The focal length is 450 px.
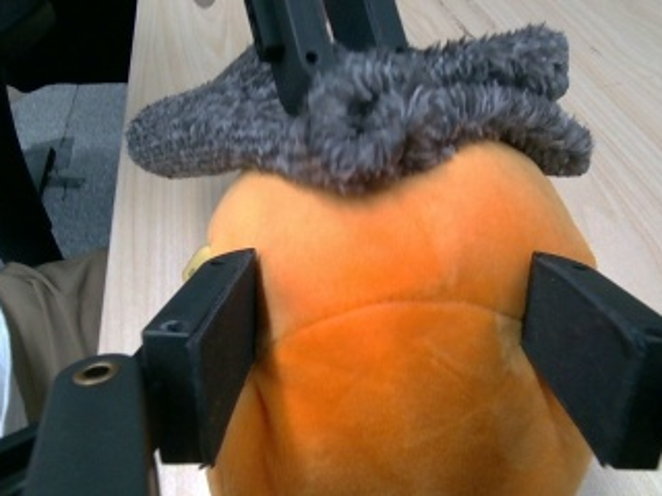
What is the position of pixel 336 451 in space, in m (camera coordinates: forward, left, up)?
(0.085, -0.001, -0.039)

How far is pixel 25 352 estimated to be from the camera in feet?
0.95

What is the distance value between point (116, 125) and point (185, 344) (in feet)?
5.14

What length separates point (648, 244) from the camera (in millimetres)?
216

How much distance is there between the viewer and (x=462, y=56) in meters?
0.11

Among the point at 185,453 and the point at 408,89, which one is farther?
the point at 408,89

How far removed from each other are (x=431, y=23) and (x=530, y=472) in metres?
0.36

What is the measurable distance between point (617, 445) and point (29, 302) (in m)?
0.34

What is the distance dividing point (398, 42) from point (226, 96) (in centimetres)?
4.9

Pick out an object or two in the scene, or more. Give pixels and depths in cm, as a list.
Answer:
- round orange plush toy (396,342): 8.2 cm

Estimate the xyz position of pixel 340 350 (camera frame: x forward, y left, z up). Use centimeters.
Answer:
(8.3, -0.2, -1.9)

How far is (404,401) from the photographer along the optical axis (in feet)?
0.27

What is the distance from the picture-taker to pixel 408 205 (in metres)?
0.10

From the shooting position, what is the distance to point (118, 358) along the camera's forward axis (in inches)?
2.57

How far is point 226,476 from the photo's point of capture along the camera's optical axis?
0.299ft

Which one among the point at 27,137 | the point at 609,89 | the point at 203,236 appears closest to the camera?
the point at 203,236

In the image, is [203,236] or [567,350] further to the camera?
[203,236]

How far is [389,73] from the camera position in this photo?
0.10m
